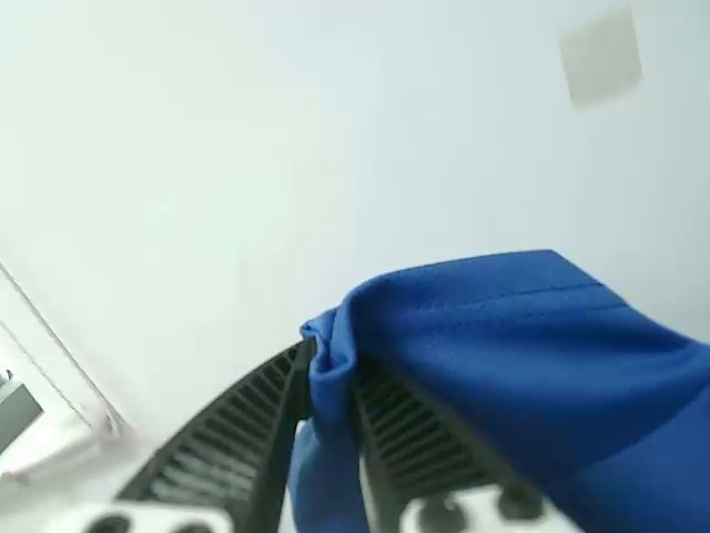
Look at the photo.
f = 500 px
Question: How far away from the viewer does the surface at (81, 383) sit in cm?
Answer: 48.3 cm

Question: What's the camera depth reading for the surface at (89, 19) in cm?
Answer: 37.8 cm

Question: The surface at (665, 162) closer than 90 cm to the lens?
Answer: yes

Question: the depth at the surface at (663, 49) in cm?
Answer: 40.4 cm

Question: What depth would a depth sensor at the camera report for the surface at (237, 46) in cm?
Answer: 39.1 cm

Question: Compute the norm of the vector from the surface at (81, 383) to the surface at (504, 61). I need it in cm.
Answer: 47.9 cm

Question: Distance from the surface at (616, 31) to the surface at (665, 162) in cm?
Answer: 12.0 cm

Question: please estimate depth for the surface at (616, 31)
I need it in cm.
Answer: 40.0 cm

